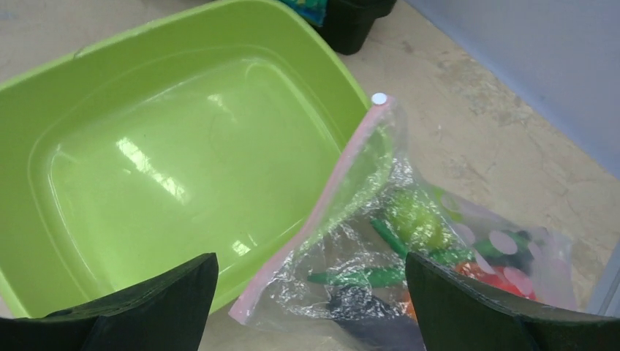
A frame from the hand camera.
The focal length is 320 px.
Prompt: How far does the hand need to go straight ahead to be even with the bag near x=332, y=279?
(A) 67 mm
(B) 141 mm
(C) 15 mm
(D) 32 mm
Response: (A)

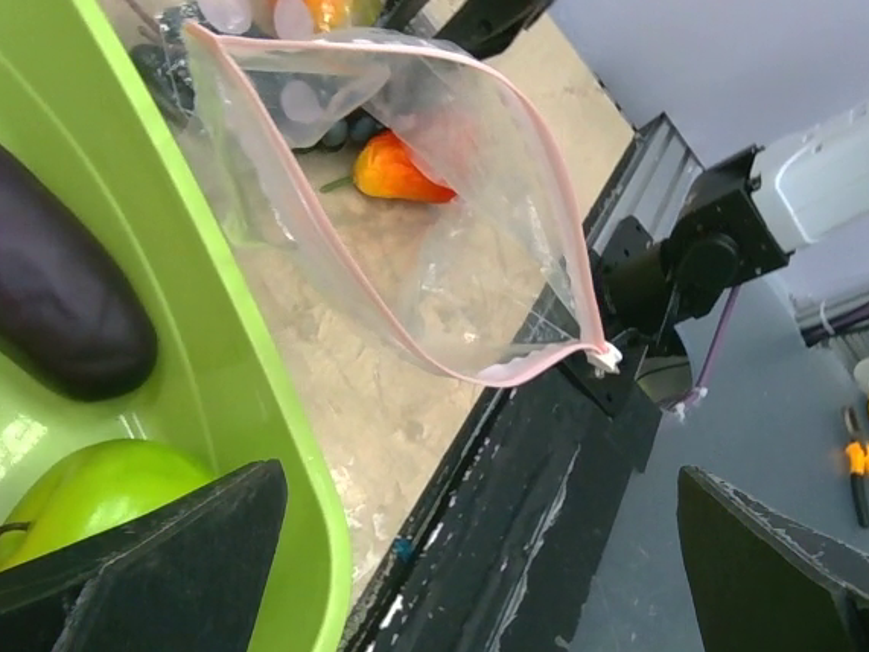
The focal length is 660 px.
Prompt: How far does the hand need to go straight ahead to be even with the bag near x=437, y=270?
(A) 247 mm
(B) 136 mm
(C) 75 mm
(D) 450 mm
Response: (A)

